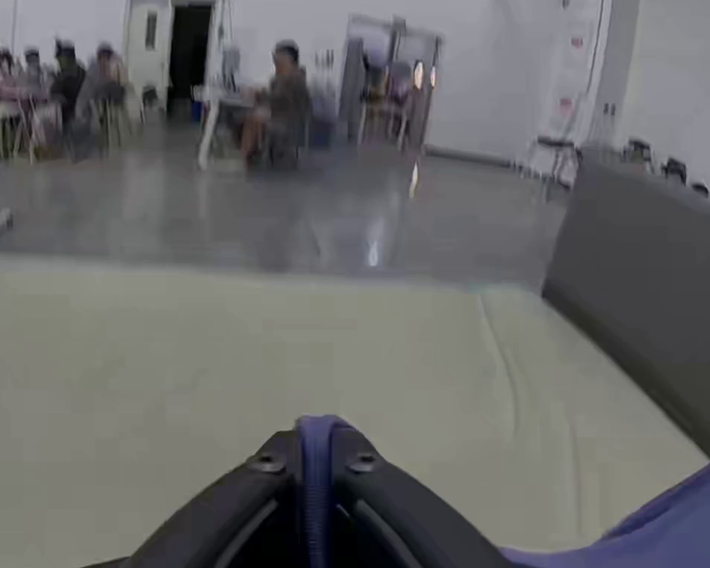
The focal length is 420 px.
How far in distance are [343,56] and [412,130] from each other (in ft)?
5.720

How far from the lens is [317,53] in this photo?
5.940 metres

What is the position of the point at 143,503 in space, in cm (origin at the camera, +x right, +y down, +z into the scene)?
(-29.0, 32.1, 50.7)

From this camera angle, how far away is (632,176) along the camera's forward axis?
1.028 metres

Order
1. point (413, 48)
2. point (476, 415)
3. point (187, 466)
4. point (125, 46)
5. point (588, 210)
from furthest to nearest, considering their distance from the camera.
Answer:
point (413, 48)
point (125, 46)
point (588, 210)
point (476, 415)
point (187, 466)

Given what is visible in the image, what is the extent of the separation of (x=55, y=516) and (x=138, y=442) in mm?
188

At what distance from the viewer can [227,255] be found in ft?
7.902

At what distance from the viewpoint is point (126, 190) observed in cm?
306.7

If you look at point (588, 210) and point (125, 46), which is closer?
point (588, 210)

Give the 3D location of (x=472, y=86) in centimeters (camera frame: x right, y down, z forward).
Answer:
(214.1, -342.5, 682.7)

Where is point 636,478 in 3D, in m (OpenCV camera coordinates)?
(0.574, 0.399, 0.693)

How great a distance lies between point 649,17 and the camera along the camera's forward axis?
208.83 inches

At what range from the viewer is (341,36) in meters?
5.894

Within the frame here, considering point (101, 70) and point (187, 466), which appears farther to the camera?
point (101, 70)

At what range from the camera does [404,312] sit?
1.154m

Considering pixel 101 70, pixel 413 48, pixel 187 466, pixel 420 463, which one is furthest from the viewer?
pixel 413 48

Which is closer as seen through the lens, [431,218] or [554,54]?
[431,218]

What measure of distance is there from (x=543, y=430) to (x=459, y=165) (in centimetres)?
669.4

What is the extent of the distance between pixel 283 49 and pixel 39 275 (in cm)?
341.1

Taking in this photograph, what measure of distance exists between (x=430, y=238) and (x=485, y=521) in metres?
2.910

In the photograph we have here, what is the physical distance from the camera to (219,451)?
2.069ft

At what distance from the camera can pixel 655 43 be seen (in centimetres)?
533.8

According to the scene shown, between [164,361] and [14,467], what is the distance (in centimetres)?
36.7
